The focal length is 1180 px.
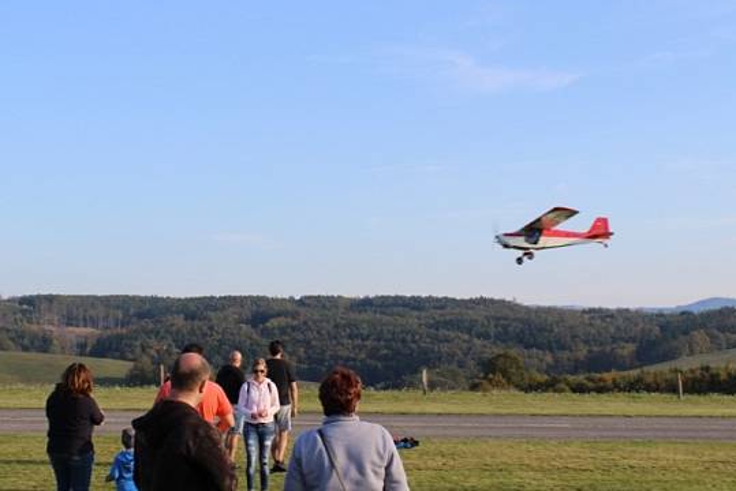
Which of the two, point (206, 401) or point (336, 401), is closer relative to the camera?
point (336, 401)

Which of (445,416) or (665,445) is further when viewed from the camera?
(445,416)

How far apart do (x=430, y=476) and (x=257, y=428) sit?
383cm

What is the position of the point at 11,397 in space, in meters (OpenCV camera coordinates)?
(-11.64, 4.97, 38.36)

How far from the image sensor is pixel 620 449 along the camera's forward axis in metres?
22.1

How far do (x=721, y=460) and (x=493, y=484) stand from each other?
19.4 ft

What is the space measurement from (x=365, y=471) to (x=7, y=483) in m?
11.4

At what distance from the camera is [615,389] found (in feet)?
169

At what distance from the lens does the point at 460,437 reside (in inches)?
959

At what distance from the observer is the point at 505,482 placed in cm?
1656

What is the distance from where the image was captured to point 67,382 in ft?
35.8

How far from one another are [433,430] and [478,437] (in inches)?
70.1

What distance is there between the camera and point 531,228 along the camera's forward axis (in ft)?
113

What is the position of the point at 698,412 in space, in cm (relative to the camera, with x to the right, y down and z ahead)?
(959, 486, 3438)

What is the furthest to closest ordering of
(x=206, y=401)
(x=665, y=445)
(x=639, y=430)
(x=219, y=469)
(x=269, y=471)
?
(x=639, y=430), (x=665, y=445), (x=269, y=471), (x=206, y=401), (x=219, y=469)

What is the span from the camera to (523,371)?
60720 millimetres

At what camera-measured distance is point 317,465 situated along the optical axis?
586 centimetres

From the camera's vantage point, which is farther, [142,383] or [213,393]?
[142,383]

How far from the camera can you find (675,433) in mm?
26586

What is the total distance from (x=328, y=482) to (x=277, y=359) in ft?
35.4

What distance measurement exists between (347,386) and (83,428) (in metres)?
5.59

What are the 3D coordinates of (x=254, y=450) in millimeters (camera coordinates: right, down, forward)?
(-1398, 2535, 14508)

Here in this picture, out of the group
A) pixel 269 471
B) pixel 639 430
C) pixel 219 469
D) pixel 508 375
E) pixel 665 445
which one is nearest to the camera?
pixel 219 469
